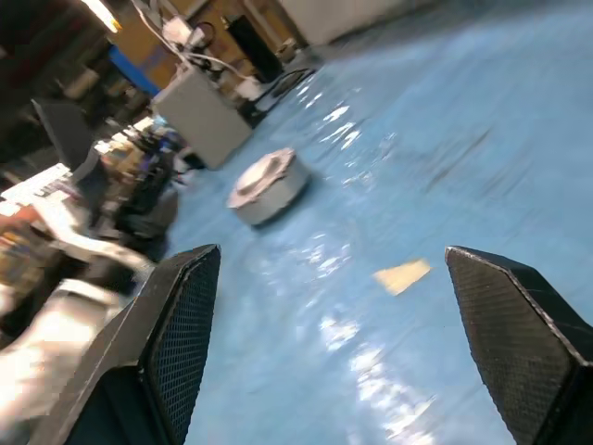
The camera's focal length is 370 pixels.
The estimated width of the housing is 85mm.
